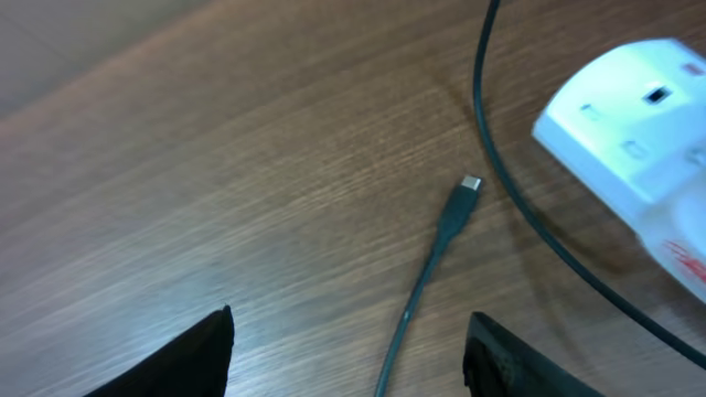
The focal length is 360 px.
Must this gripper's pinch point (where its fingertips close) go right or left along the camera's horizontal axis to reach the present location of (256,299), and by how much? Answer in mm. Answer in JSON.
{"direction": "left", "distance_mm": 50}

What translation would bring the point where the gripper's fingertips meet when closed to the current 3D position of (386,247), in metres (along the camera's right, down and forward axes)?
(0.019, -0.009, 0.089)

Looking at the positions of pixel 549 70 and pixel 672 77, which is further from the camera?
pixel 549 70

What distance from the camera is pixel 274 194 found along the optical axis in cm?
20.7

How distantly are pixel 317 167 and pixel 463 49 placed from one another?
0.354 ft

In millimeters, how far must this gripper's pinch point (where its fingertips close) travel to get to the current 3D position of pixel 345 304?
89

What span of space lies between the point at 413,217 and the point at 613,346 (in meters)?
0.102

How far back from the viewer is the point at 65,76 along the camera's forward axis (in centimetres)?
27.2

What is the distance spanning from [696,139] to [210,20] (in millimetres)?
284

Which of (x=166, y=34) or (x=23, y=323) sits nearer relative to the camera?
(x=23, y=323)

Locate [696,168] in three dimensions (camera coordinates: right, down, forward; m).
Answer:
(0.125, -0.011, 0.128)

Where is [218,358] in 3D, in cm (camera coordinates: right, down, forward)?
(-3.2, 3.9, 8.6)

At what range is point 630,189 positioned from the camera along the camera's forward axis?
0.471 feet

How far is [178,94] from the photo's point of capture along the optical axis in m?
0.245

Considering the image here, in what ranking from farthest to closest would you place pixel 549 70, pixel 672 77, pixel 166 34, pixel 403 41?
1. pixel 166 34
2. pixel 403 41
3. pixel 549 70
4. pixel 672 77

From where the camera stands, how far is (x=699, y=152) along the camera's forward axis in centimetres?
13.3

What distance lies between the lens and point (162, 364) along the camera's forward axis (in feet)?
0.211

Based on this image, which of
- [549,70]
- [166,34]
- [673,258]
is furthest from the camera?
[166,34]

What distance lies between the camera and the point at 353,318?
7.03 inches

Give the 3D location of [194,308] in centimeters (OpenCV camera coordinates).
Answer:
(-8.7, 6.2, 20.0)

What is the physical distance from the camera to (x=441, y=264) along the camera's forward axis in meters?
0.176

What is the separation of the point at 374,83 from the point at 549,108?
0.096 metres

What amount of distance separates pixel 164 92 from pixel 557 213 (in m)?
0.255

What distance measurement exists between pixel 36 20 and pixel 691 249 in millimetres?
362

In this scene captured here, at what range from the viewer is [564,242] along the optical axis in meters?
0.165

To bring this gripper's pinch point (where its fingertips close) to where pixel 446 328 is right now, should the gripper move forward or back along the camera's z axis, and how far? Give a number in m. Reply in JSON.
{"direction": "forward", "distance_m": 0.073}

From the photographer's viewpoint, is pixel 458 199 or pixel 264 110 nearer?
pixel 458 199
